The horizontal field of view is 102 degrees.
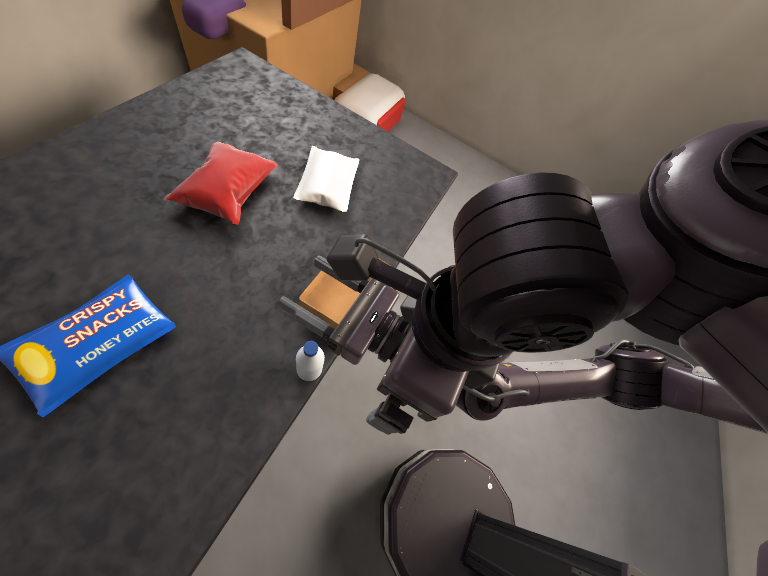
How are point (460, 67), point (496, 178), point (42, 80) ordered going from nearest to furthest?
1. point (42, 80)
2. point (460, 67)
3. point (496, 178)

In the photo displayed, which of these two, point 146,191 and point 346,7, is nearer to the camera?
point 146,191

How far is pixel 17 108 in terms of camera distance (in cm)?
144.4

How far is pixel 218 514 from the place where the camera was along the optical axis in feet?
2.207

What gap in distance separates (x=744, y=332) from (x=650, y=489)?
231.0cm

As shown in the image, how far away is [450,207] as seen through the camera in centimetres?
232.6

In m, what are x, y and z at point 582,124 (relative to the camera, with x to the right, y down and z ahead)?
(1.410, -1.162, 2.213)

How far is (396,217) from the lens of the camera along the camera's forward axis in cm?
117.5

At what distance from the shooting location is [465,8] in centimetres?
205.9

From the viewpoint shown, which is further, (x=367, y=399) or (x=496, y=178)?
(x=496, y=178)

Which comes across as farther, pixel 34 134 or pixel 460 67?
pixel 460 67

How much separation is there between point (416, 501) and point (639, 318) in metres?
1.306

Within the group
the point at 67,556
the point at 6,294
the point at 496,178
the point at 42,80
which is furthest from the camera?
the point at 496,178

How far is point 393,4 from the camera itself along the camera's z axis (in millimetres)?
2236

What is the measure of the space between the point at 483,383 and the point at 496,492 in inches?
52.37

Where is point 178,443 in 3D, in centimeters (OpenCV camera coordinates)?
(-47.1, 35.6, 71.4)

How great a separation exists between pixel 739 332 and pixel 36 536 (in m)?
1.040

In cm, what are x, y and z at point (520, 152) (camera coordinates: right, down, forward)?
(112.1, -111.3, 255.8)

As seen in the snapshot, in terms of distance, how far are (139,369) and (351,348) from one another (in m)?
0.685

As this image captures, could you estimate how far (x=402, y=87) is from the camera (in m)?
2.637

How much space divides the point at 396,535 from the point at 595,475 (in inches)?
47.13

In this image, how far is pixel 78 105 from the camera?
1639 mm

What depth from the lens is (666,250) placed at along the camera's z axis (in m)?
0.114
